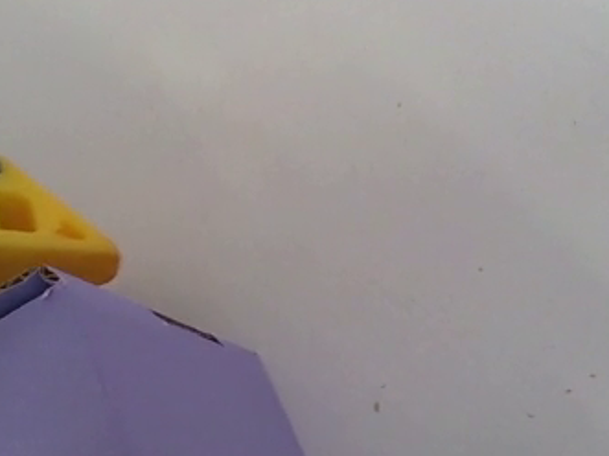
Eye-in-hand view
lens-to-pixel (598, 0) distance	20 centimeters
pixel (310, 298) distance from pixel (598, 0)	11 centimeters
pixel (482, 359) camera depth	18 centimeters
